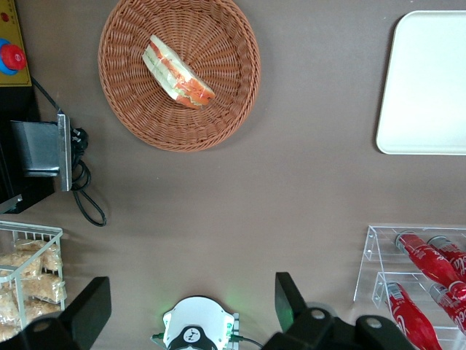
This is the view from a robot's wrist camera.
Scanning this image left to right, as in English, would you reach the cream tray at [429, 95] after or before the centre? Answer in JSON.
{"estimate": "after"}
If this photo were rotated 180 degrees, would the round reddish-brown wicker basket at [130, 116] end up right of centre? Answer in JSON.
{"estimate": "yes"}
